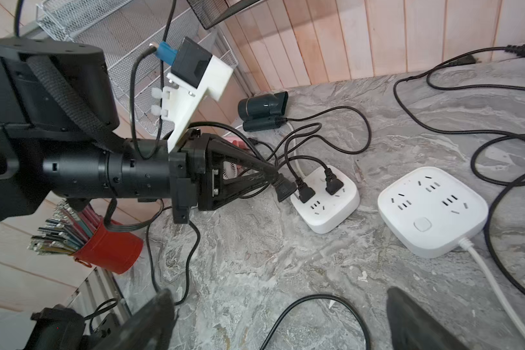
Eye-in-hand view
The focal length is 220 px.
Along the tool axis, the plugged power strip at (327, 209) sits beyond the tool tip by 22.4 centimetres.
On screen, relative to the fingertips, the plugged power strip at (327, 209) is higher.
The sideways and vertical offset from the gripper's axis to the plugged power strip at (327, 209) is 7.0 centimetres right and 10.7 centimetres down.
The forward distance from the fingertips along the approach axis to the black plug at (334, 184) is 24.9 centimetres.
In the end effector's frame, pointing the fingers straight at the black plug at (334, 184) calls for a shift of 8.2 centimetres right and 7.8 centimetres down.
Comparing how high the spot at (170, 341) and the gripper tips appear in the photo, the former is lower.
